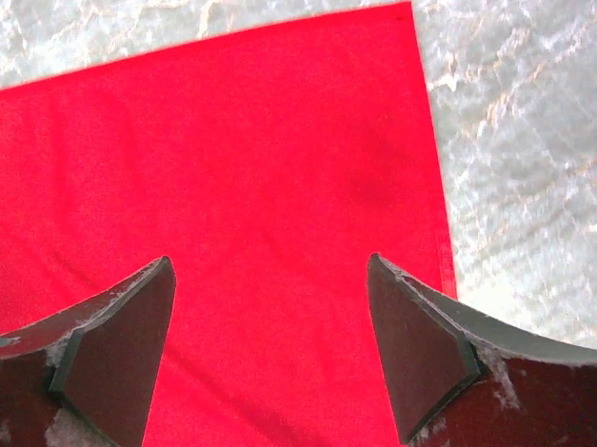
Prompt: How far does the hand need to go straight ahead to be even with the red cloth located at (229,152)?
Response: 12.8 cm along the approach axis.

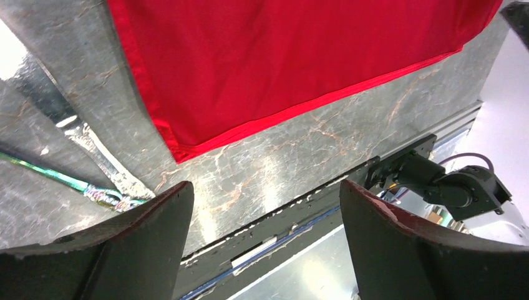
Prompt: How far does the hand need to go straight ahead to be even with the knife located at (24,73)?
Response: 4.4 cm along the approach axis.

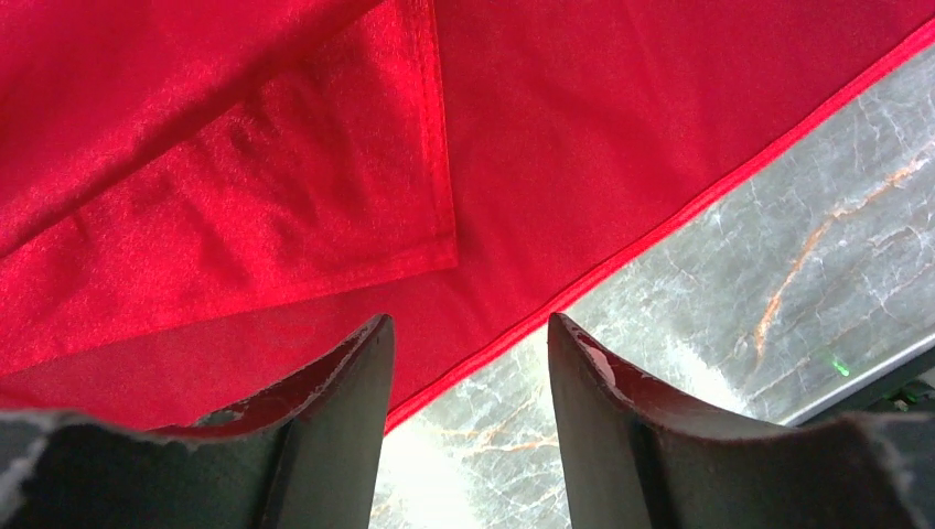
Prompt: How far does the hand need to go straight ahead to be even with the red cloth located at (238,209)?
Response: 3.1 cm along the approach axis.

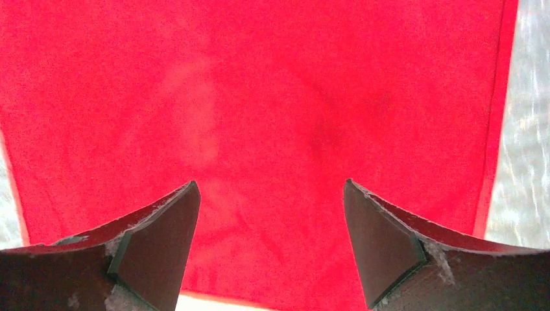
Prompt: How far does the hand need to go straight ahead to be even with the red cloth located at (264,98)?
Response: 10.3 cm along the approach axis.

